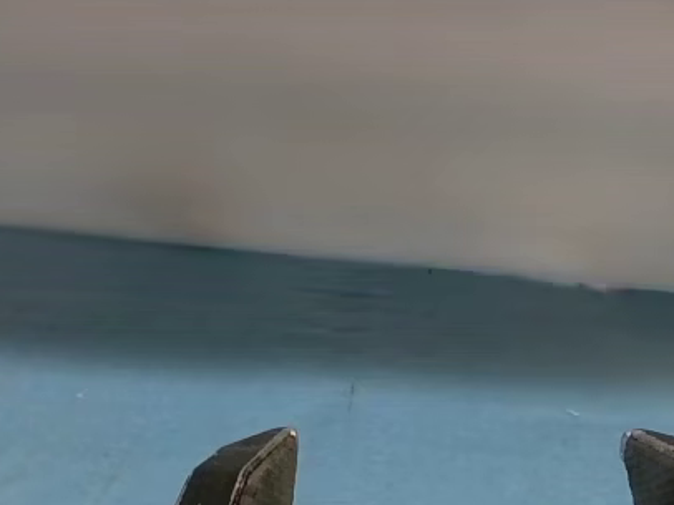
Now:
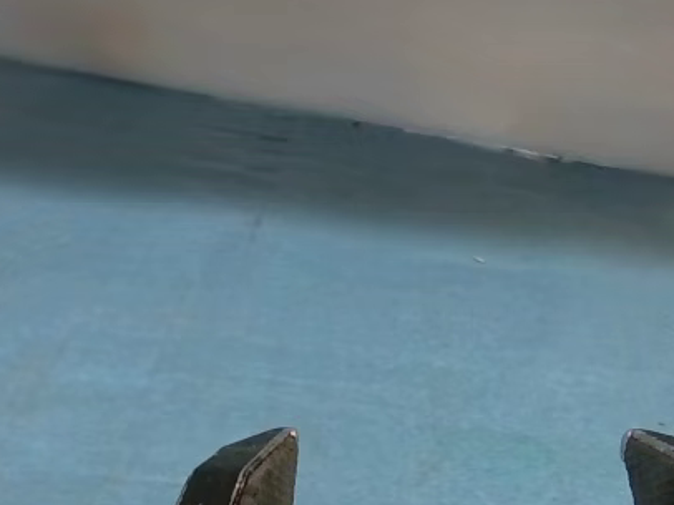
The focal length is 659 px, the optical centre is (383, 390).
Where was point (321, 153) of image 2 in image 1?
[401, 306]
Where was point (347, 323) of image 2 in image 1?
[453, 497]
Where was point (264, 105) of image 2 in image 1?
[342, 259]
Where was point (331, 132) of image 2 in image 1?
[407, 281]
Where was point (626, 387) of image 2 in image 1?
out of view
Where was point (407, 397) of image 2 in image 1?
out of view
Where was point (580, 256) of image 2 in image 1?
[672, 399]
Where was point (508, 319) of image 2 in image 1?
[612, 481]
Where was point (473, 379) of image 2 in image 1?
out of view
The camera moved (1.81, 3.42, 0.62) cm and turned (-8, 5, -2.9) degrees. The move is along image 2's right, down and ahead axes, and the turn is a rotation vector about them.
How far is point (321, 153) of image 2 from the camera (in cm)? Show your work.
Match in image 1: (401, 306)
Lens distortion: small
Without the rotation = (401, 306) rotated by (8, -5, 2.9) degrees = (350, 210)
Parallax in y = 210 - 153 = 57 px
Pixels from centre = 210 - 390 = -180 px
Depth = (focal length * move down - pixels from centre * move ahead) / parallax = (659 * 3.42 - (-180) * 0.62) / 57 = (2253.78 - (-111.6)) / 57 = 2365.38 / 57 = 41.5 cm
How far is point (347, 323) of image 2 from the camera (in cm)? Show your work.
Match in image 1: (453, 497)
Lens distortion: small
Without the rotation = (453, 497) rotated by (8, -5, 2.9) degrees = (392, 406)
Parallax in y = 406 - 323 = 83 px
Pixels from centre = 406 - 390 = 16 px
Depth = (focal length * move down - pixels from centre * move ahead) / parallax = (659 * 3.42 - 16 * 0.62) / 83 = (2253.78 - 9.92) / 83 = 2243.86 / 83 = 27.0 cm
